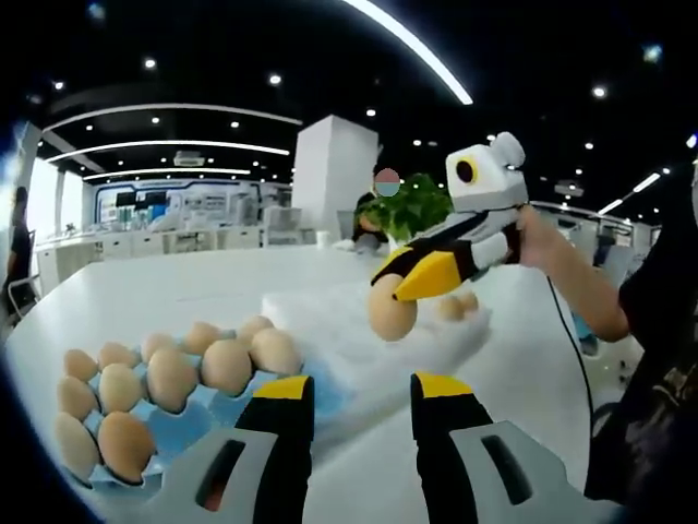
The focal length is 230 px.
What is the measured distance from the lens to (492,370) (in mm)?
220

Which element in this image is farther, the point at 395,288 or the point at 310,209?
the point at 310,209

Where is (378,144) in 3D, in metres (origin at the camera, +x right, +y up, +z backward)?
(0.435, 2.397, -4.060)

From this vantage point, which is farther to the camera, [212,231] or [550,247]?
[212,231]

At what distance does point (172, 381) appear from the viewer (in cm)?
10.2

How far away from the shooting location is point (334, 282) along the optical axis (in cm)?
55.7

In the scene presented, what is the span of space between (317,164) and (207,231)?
1.949 m

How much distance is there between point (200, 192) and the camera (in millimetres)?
5300

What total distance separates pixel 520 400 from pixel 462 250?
0.568 feet

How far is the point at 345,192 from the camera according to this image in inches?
137.25

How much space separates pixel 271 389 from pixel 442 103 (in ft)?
12.889

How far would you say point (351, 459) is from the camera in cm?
11.9

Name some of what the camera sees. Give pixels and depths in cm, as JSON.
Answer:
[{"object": "white tray", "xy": [338, 354], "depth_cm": 20.1}, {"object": "egg tray", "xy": [202, 425], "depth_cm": 9.4}]

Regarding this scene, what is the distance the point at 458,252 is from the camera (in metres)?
0.153

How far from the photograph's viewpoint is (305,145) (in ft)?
11.895

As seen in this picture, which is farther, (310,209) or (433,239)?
(310,209)

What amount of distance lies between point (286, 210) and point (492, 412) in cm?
319.1

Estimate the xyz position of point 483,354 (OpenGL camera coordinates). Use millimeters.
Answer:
(168, -114, -258)
